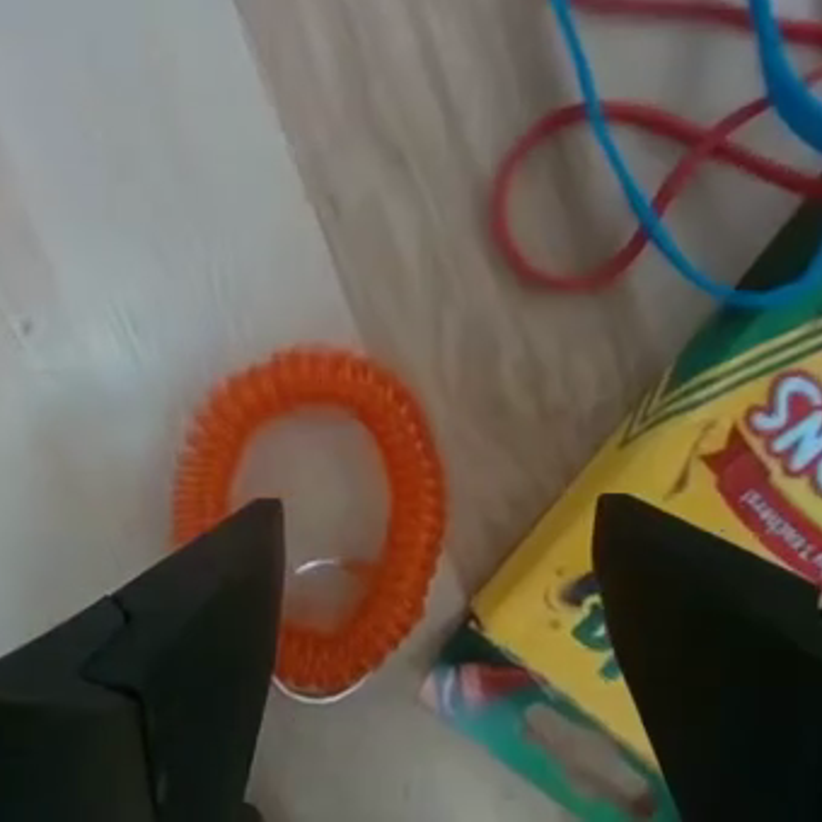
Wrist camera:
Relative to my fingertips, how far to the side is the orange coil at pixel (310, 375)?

Left by 21 mm.

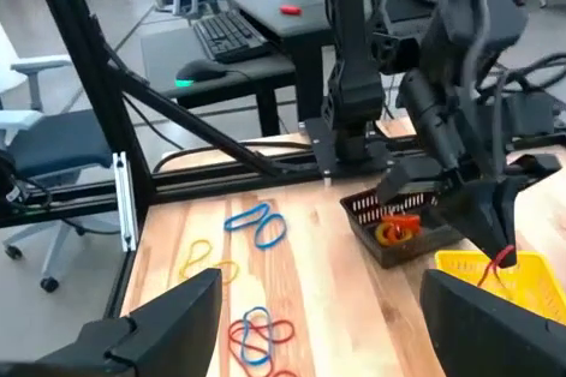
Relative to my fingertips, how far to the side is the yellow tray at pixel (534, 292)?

Right by 263 mm.

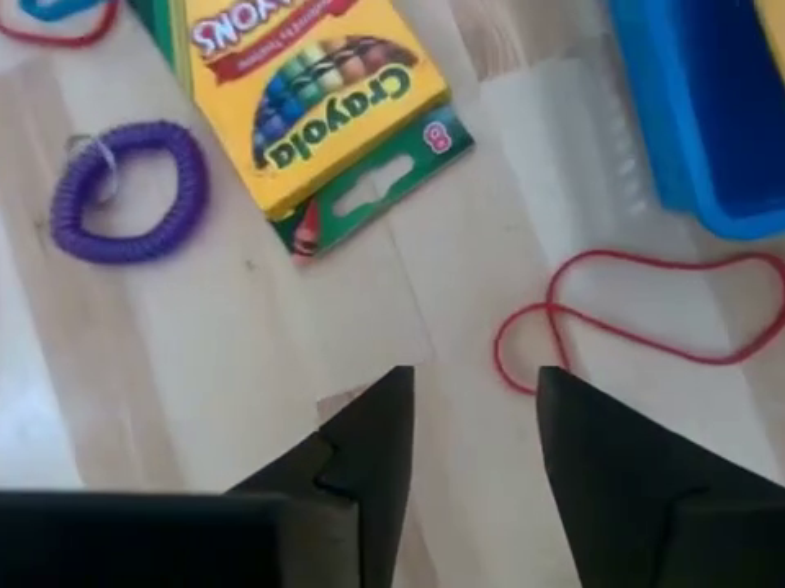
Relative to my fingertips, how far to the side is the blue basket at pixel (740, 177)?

Right by 86 mm.

